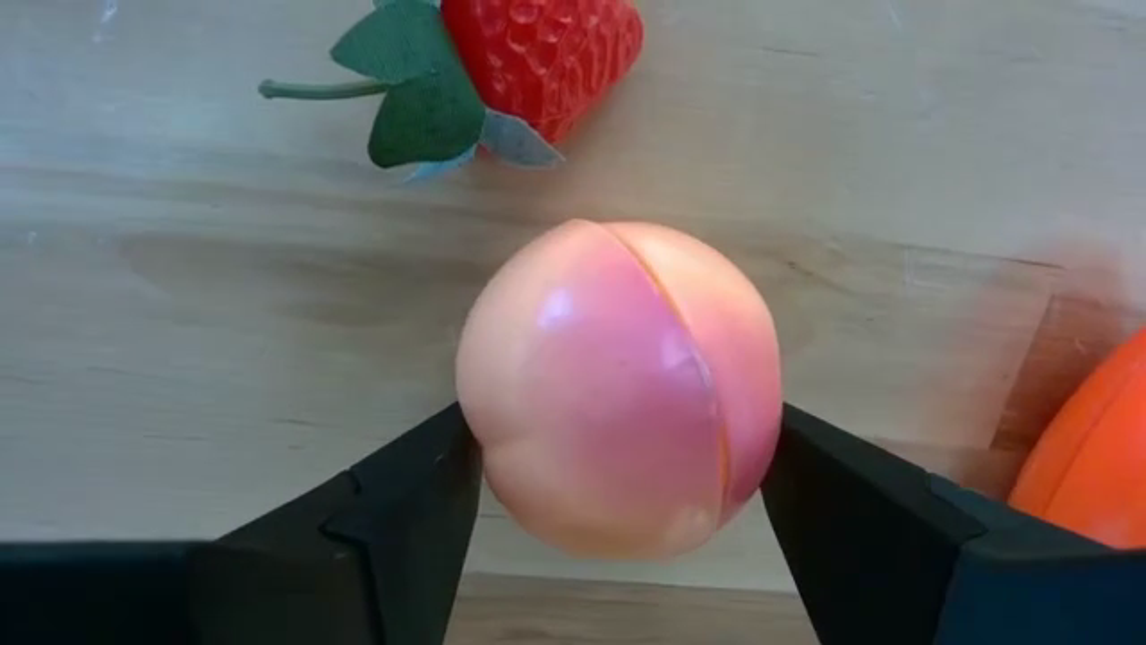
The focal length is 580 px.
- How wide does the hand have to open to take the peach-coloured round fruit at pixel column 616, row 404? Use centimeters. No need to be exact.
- 5 centimeters
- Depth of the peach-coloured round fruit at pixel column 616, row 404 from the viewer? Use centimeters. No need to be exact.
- 8 centimeters
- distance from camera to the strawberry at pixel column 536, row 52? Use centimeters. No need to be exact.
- 7 centimeters
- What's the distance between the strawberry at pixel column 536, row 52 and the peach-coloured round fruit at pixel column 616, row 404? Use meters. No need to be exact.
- 0.05 meters
